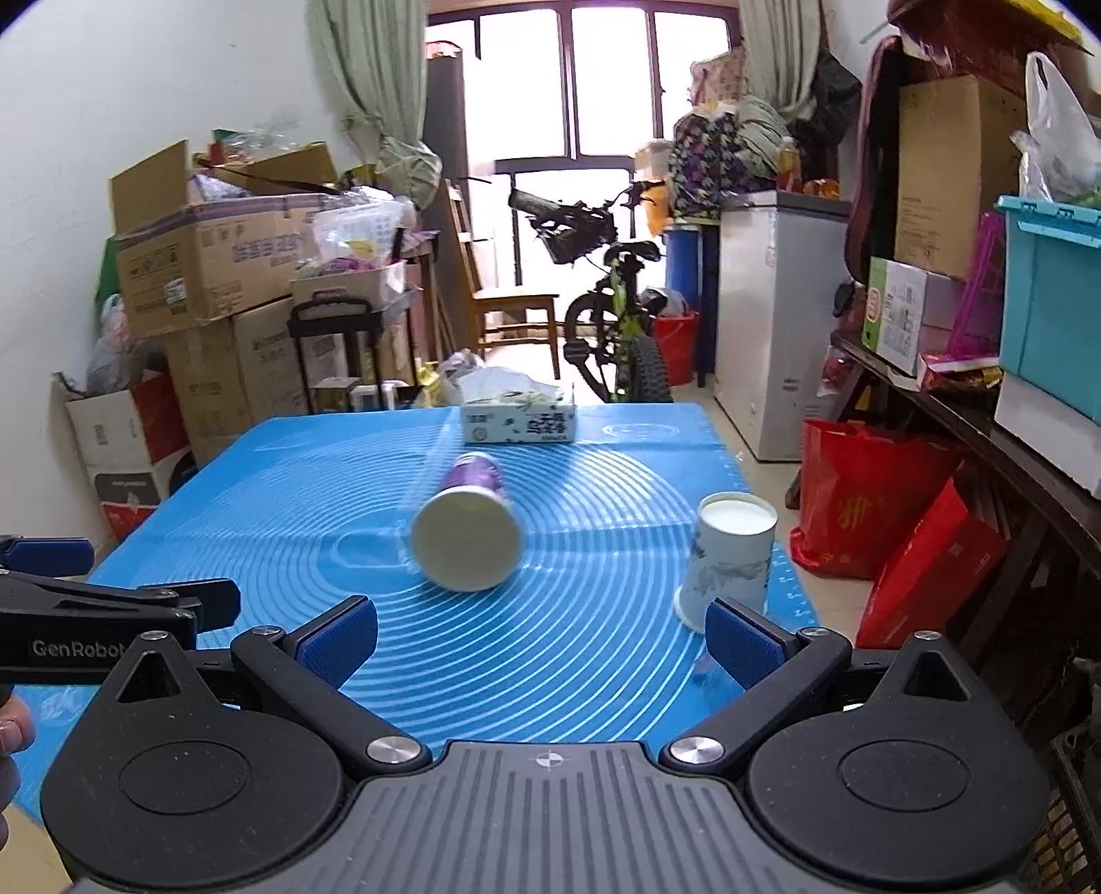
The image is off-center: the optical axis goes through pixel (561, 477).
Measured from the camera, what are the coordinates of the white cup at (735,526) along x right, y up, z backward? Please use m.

(0.113, -0.026, -0.300)

